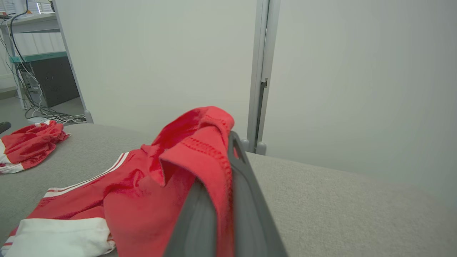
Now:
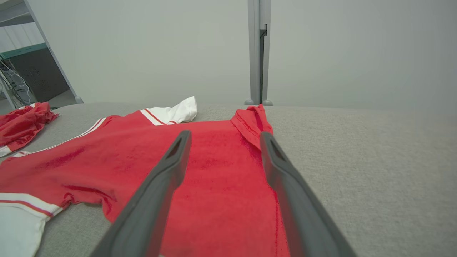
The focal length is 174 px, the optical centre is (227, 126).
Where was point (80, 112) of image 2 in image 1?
[90, 135]
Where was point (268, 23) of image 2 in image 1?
[269, 78]
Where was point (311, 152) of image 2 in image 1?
[283, 215]
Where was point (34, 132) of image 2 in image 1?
[46, 152]
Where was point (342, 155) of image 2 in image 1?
[309, 222]
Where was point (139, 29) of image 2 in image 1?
[155, 64]
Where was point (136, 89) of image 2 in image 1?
[143, 112]
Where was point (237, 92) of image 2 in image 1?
[235, 130]
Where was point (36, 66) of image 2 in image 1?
[53, 72]
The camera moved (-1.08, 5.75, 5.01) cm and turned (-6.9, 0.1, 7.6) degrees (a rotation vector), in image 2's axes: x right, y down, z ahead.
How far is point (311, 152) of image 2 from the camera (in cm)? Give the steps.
Same point in image 1: (283, 215)
Lens distortion: small
With the camera's turn undone = (283, 215) rotated by (6.9, -0.1, -7.6) degrees = (289, 182)
Shift in y = 182 - 152 = 30 px
Pixels from centre = 182 - 126 = 56 px
Depth = (focal length × move down - pixels from centre × move ahead) / shift = (174 × 5.75 - 56 × 5.01) / 30 = (1000.5 - 280.56) / 30 = 719.94 / 30 = 24.0 cm
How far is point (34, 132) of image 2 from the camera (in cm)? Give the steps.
Same point in image 1: (46, 152)
Lens distortion: too large to triangulate
Depth by eye ≈ 34.4 cm
